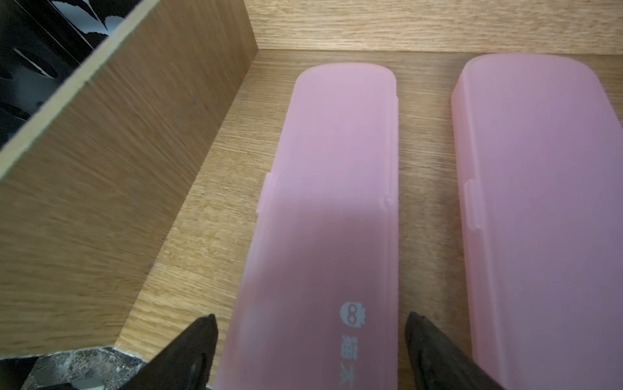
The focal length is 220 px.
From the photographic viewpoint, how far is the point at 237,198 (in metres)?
0.148

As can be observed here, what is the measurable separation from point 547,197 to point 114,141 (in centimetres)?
21.0

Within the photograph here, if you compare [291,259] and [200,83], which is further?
[200,83]

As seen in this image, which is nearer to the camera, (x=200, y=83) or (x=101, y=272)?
(x=101, y=272)

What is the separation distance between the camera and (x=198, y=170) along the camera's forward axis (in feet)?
0.525

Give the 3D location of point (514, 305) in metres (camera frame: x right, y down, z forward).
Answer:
(0.084, 0.041, 0.089)

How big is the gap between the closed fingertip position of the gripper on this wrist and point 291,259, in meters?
0.027

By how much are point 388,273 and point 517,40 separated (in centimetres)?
19.5

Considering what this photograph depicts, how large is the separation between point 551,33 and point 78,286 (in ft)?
1.041

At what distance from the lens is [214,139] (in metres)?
0.172

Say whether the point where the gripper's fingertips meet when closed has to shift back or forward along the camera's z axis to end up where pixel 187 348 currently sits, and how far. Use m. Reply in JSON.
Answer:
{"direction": "back", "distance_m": 0.021}

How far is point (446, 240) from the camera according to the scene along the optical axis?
0.120 m

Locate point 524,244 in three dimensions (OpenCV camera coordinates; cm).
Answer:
(9.7, 1.9, 9.7)

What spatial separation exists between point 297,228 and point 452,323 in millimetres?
86

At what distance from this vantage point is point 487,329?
9.0 centimetres

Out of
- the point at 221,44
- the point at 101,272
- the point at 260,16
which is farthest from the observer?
the point at 260,16

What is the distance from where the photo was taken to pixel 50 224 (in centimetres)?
8.8

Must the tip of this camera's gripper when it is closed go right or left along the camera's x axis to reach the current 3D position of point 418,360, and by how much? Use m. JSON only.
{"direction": "right", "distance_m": 0.042}

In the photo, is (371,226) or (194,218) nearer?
(371,226)

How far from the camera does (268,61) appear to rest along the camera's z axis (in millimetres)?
205

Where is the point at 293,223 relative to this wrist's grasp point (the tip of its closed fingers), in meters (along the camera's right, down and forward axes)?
(-0.008, -0.039, 0.018)

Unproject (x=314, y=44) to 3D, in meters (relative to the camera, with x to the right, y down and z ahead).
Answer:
(0.006, -0.132, 0.201)

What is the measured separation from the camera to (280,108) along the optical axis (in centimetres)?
17.8

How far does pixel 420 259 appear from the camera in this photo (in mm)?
118

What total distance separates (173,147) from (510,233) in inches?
7.39

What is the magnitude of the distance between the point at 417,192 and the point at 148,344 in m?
0.171

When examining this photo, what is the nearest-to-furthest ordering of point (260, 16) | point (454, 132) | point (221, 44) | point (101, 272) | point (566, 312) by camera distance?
point (566, 312) → point (101, 272) → point (454, 132) → point (221, 44) → point (260, 16)
